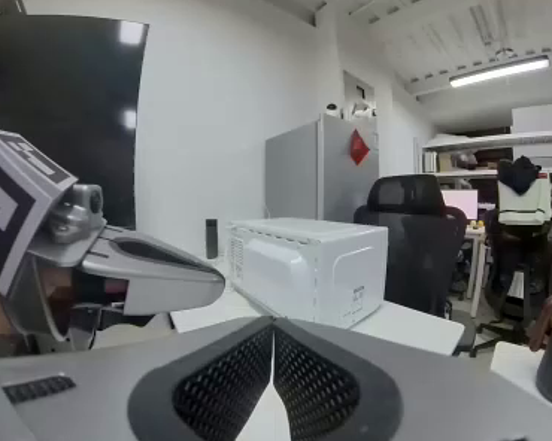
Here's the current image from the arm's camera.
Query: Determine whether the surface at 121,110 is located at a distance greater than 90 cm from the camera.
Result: Nope.
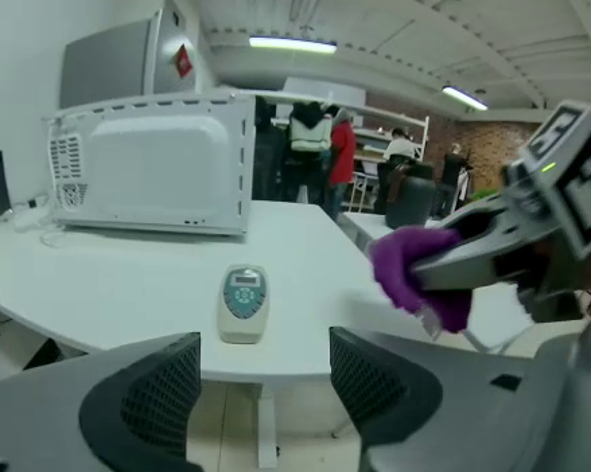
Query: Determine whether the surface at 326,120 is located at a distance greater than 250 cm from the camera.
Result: Nope.
